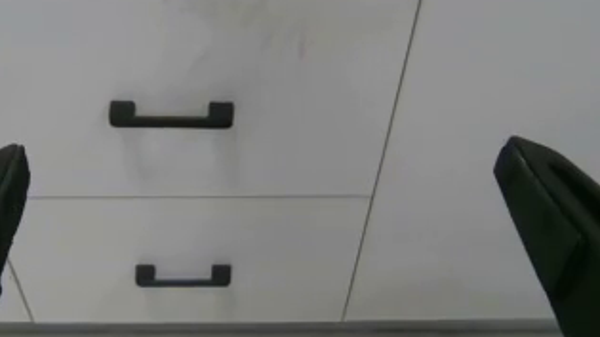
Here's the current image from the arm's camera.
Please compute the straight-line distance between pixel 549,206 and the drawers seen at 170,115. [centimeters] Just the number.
43.5
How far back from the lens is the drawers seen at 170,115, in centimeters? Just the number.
51.9
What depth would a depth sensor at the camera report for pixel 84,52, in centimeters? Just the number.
47.2
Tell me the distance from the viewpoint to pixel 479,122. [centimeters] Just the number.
56.4
